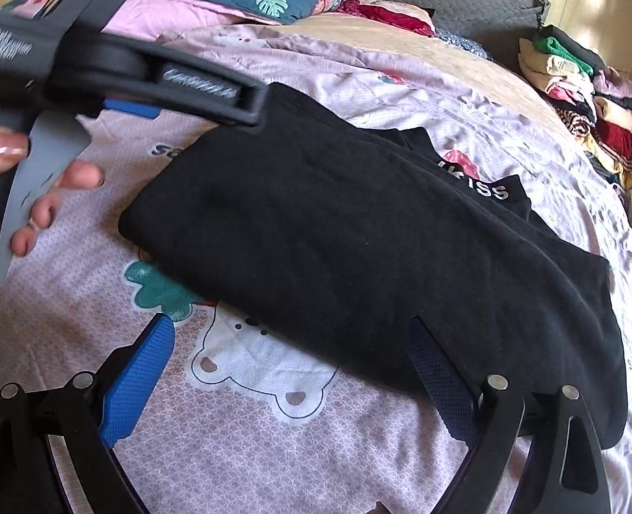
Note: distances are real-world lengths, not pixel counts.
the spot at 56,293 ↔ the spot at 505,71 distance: 68.4 inches.
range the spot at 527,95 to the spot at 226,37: 44.6 inches.
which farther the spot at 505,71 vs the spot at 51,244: The spot at 505,71.
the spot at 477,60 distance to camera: 40.5 inches.
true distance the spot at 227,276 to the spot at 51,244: 5.8 inches.
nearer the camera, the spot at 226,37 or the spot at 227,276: The spot at 227,276.
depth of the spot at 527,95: 33.2 inches.
